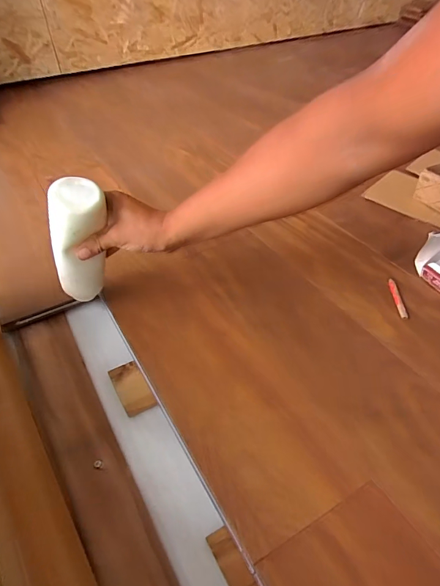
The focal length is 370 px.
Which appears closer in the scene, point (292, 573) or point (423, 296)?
point (292, 573)

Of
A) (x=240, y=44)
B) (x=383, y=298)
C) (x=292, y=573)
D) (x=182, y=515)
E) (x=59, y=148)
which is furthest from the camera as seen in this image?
(x=240, y=44)

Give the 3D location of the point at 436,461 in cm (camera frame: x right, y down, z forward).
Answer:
(23.5, 18.6, 38.7)

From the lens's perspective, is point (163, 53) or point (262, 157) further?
point (163, 53)

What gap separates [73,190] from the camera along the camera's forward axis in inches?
17.84

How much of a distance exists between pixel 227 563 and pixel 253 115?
1.159 meters

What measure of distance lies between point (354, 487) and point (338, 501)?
24 mm

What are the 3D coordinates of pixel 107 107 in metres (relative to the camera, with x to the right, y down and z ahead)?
(-0.340, -0.549, 1.195)

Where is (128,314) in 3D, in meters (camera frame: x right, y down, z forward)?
(-0.139, 0.038, 0.567)

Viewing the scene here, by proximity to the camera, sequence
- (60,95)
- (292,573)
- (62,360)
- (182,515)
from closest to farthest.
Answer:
1. (292,573)
2. (182,515)
3. (62,360)
4. (60,95)

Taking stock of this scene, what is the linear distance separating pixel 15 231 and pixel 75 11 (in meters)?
1.070

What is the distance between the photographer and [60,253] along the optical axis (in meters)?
0.488

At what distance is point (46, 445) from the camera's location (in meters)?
0.429

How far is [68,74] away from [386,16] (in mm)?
1506

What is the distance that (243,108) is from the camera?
123.0cm

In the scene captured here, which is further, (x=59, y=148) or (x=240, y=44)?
(x=240, y=44)

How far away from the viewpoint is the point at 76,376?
509 mm

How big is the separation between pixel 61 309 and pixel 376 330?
484 mm

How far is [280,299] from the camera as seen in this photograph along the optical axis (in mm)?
594

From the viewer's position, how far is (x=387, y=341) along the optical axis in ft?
1.712

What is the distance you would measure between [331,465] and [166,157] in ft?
2.771

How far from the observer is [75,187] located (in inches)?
17.96

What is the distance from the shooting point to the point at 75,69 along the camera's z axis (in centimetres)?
148.3
